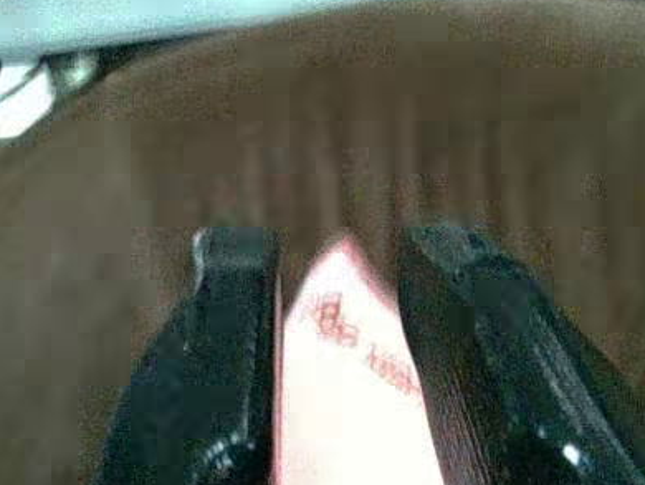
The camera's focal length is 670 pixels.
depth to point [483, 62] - 47.8 cm
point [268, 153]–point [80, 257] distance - 17.4 cm
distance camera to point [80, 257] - 53.5 cm
